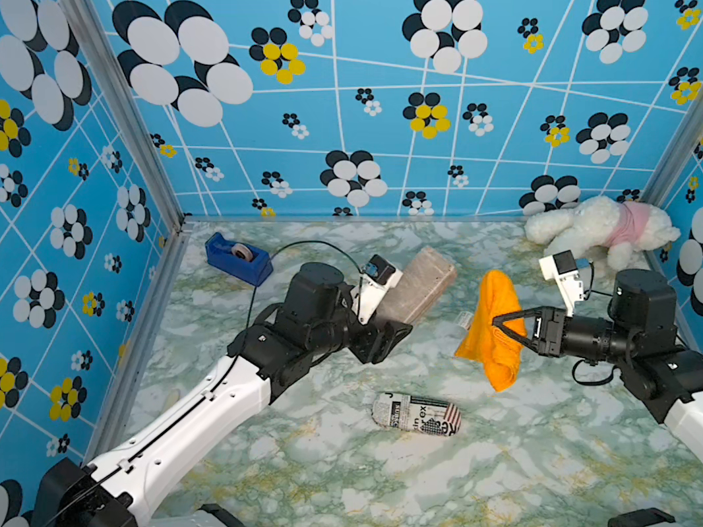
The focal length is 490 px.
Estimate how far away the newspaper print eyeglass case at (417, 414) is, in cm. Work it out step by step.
Actual size ≈ 15.8 cm
Edge pixels: (374, 405), (460, 422)
Size in the image = √((460 - 374)² + (422 - 405)²) = 88 px
Depth = focal length × actual size / size in the image = 490 × 15.8 / 88 = 88.0 cm
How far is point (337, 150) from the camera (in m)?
1.123
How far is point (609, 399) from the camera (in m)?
0.927
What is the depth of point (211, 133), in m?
1.078
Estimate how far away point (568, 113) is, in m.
1.040
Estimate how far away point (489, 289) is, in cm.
70.0
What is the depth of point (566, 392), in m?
0.939
